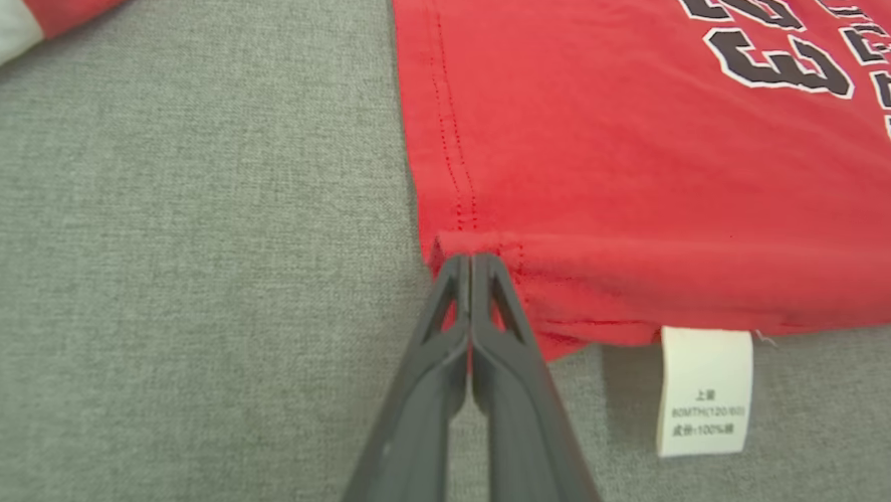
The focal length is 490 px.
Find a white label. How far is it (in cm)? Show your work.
Position in the image: (705, 387)
Endpoints: (702, 454), (709, 330)
Size in pixels = sqrt((709 - 702)**2 + (454 - 330)**2) = 124 px
True size ~ 3.2 cm
Depth = focal length * true size / size in pixels = 490 * 3.2 / 124 = 12.6 cm
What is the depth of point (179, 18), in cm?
16.3
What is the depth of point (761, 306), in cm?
13.9
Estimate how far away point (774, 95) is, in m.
0.21
